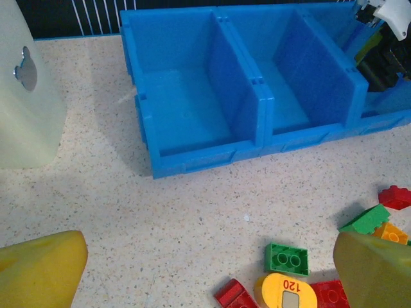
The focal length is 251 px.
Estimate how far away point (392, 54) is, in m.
0.34
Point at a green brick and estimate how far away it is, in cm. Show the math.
Pixel: (287, 259)
Endpoints: (264, 256), (307, 261)
Span in pixels = sqrt((307 - 264)^2 + (261 - 256)^2) = 43 px
Physical span ≈ 5.3 cm
Distance = focal length * physical span / span in pixels = 251 * 5.3 / 43 = 30.9 cm
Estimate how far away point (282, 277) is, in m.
0.28
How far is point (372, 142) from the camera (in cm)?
44.5
